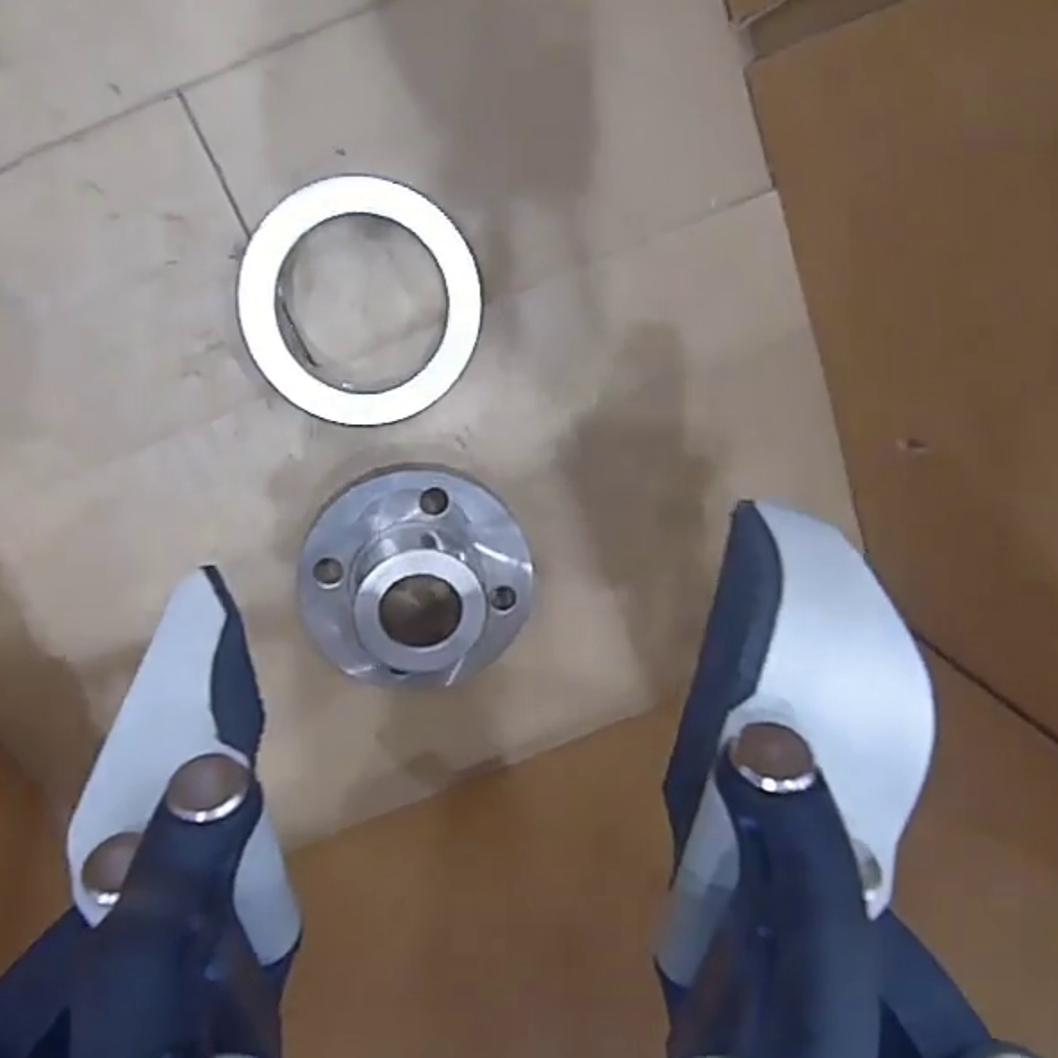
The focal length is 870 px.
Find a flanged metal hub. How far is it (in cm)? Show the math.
Position in the image: (413, 566)
Endpoints: (298, 576), (534, 576)
Apparent size = 534 - 298 = 236 px
Real size ~ 5.5 cm
Distance from the camera = focal length * real size / apparent size = 870 * 5.5 / 236 = 20.3 cm
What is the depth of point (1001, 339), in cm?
13.7
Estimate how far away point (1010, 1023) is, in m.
0.13
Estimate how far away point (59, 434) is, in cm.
19.0
